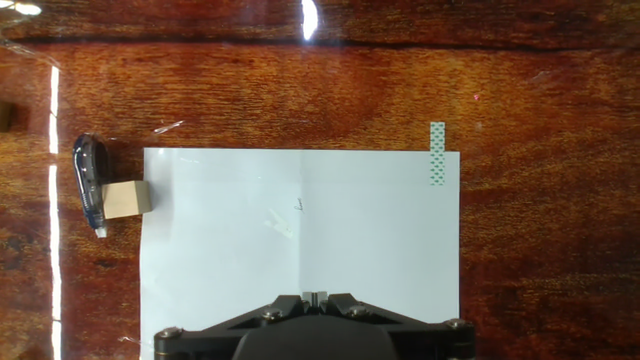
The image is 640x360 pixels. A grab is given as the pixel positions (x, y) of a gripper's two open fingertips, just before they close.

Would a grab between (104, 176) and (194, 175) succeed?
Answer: No

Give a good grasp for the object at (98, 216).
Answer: [[75, 194], [165, 189]]

